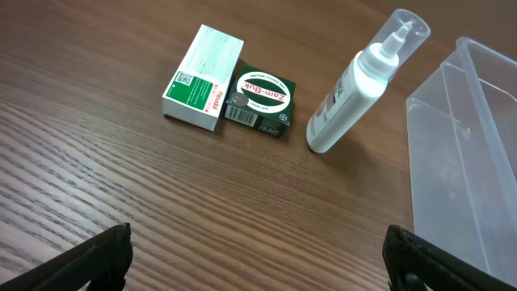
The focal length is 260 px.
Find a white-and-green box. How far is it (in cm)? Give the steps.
Pixel: (195, 94)
Opposite edges: (179, 67), (227, 85)
Size in pixels = sqrt((227 - 179)^2 + (85 - 67)^2) = 51 px
True size: about 4.8 cm
Distance from the camera = focal length * true size / size in pixels = 260 * 4.8 / 51 = 24.5 cm
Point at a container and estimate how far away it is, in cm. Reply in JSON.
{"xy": [462, 104], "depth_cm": 25.7}
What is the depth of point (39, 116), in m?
0.209
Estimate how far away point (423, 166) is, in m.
0.286
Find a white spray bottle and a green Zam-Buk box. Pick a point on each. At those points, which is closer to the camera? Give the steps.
White spray bottle: pixel (363, 81), depth: about 20.2 cm
Green Zam-Buk box: pixel (261, 98), depth: about 25.9 cm
Compare the depths: 20.2 < 25.9
Closer to the camera: white spray bottle
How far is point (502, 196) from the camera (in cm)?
18.7
